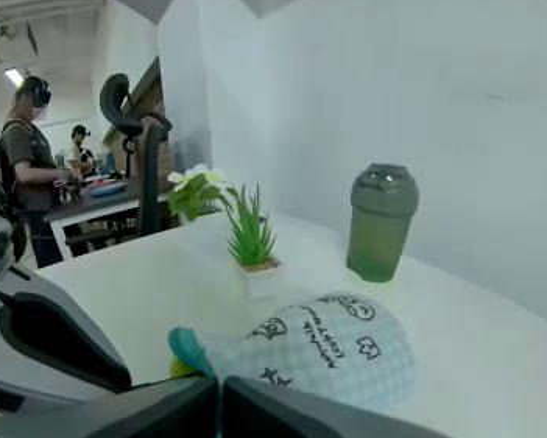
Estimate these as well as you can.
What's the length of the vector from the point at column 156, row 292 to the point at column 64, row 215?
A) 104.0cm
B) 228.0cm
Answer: A
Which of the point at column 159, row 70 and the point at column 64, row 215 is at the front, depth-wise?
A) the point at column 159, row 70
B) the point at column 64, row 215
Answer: B
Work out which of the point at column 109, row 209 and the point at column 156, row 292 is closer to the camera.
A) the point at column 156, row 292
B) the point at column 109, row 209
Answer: A
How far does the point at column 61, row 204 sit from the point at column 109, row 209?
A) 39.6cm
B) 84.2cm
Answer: A
